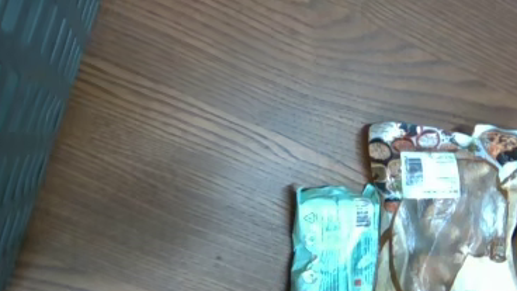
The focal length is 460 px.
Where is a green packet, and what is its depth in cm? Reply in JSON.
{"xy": [337, 212], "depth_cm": 38.2}
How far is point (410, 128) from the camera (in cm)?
39.2
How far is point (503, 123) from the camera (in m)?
0.43
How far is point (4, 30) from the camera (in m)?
0.15
